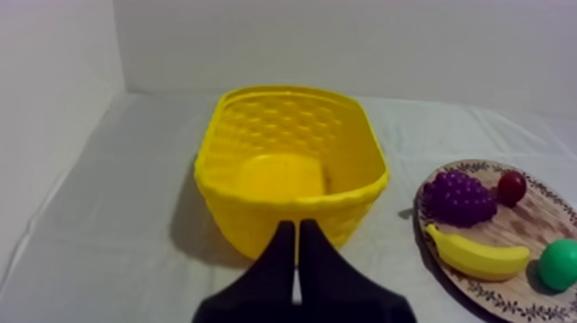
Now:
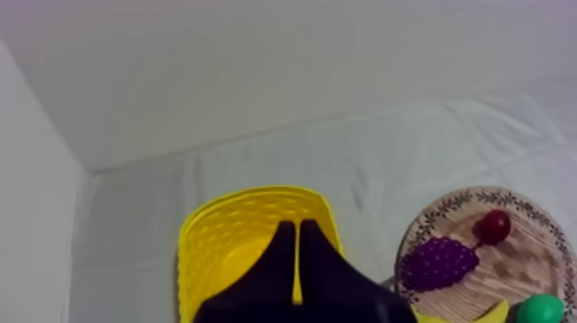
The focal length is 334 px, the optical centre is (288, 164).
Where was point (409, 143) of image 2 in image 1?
[433, 124]
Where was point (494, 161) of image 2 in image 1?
[509, 153]
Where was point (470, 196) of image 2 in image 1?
[487, 166]
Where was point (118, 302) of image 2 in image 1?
[119, 182]
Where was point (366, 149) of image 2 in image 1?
[393, 120]
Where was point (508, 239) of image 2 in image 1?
[524, 206]
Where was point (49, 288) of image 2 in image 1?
[54, 150]
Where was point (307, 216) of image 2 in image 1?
[339, 129]
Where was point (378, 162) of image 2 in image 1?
[403, 129]
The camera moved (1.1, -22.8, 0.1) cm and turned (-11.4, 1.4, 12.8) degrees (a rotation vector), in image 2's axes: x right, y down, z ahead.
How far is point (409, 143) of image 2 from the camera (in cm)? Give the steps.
Same point in image 1: (433, 124)
Lens distortion: too large to triangulate
Estimated depth: about 60.8 cm
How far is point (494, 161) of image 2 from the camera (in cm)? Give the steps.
Same point in image 1: (509, 153)
Lens distortion: too large to triangulate
Estimated depth: about 55.7 cm
